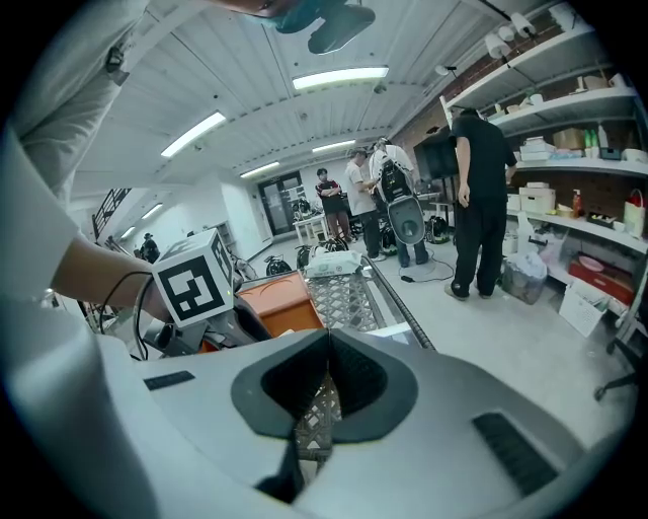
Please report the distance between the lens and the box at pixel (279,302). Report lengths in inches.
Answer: Looks like 11.7 in.
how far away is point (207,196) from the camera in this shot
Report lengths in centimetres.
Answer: Its depth is about 347.8 cm.
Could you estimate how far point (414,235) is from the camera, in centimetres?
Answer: Somewhere near 139.2 cm.
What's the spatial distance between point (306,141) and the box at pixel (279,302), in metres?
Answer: Around 4.870 m, point to point.
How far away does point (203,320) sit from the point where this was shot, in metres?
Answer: Depth: 0.115 m.
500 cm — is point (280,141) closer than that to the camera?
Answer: Yes.
